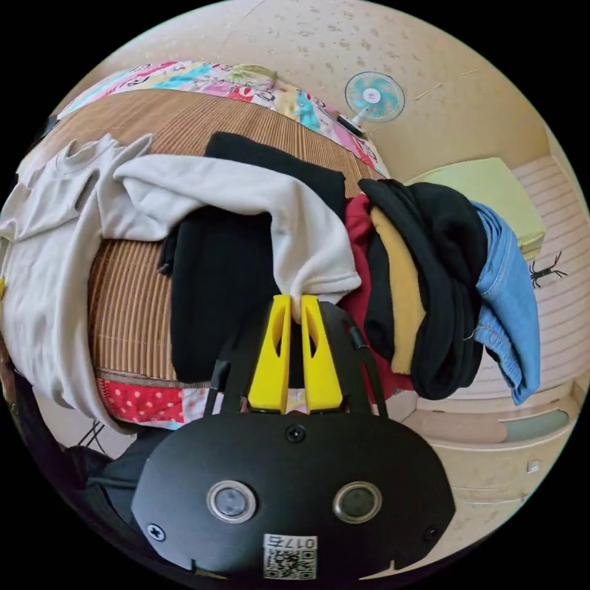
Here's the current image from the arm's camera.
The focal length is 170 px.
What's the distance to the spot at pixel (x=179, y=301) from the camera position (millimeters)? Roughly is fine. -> Approximately 143 mm.
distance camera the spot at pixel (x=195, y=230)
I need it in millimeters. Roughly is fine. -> Approximately 157 mm.
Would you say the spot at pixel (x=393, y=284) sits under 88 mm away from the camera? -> no
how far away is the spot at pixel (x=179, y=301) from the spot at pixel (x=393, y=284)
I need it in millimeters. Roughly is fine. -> Close to 258 mm.
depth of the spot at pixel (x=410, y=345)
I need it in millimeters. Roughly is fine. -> It's 186 mm away.
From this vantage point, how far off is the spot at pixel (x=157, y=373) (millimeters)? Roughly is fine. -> Close to 157 mm.
